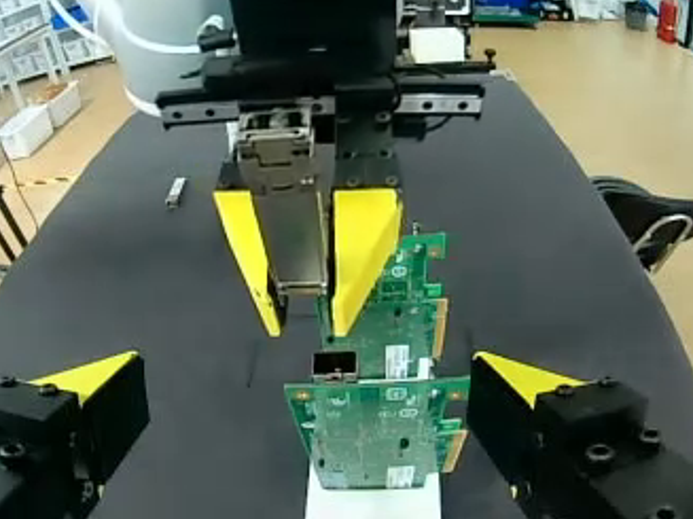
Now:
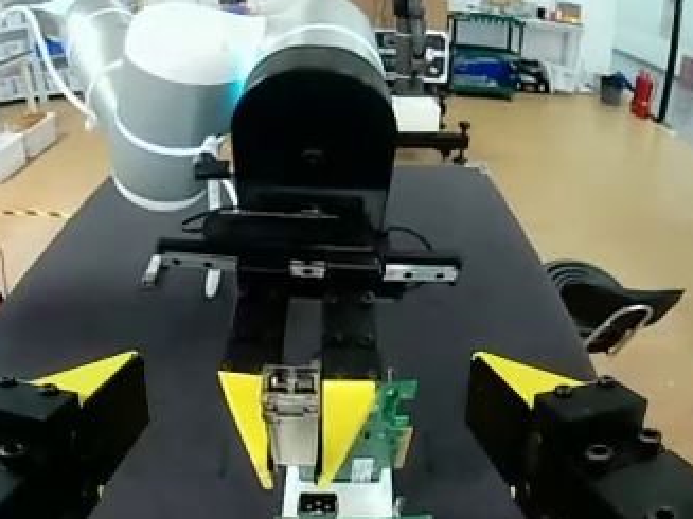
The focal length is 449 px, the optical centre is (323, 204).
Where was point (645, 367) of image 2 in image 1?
[686, 289]
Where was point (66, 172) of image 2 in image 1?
[94, 135]
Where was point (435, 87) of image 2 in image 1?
[458, 19]
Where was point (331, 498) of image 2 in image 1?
[351, 357]
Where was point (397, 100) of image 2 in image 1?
[419, 28]
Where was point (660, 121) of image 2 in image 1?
[687, 46]
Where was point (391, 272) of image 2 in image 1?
[407, 102]
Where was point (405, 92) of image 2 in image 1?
[427, 23]
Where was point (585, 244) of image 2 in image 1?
[621, 164]
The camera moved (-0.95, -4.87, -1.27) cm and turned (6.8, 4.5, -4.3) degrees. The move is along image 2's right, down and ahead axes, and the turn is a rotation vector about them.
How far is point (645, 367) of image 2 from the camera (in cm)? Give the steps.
Same point in image 1: (686, 289)
Lens distortion: too large to triangulate
Estimated depth ≈ 114.6 cm
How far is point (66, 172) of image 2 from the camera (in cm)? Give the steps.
Same point in image 1: (94, 135)
Lens distortion: too large to triangulate
Estimated depth ≈ 260.4 cm
